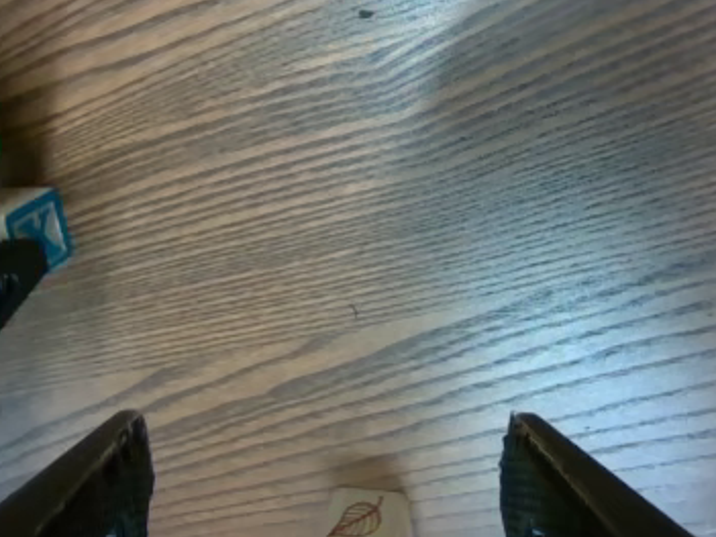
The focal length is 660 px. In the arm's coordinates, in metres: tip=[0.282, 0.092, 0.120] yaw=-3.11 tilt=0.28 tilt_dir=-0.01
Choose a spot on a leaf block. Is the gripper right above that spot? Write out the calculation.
Leaf block: at (362, 525)
Spot straight below the gripper: (436, 158)
Error right in the picture ≈ -0.016 m
Error up in the picture ≈ -0.147 m
Picture right, in the arm's axes = (cos(yaw), sin(yaw)) = (cos(-3.11), sin(-3.11)) = (-1.000, -0.032)
Picture up, in the arm's axes = (-sin(yaw), cos(yaw)) = (0.032, -1.000)
Move = error right × picture right + error up × picture up = -0.016 × (-1.000, -0.032) + (-0.147) × (0.032, -1.000) = (0.011, 0.148) m
Goal = tip + move = (0.282, 0.092) + (0.011, 0.148) = (0.293, 0.240) m
Length of the move = √(0.011² + 0.148²) = 0.148 m
Lined up (within 0.02 m)? 0.148 ≥ 0.02, so no
